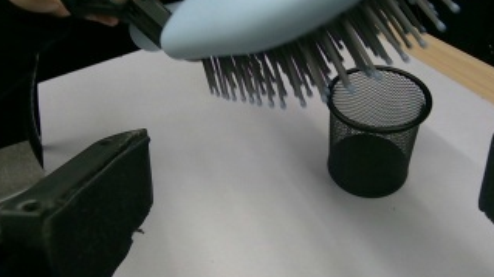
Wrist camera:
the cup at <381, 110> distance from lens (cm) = 33.9
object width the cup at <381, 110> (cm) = 7.3
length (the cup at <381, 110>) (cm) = 12.4
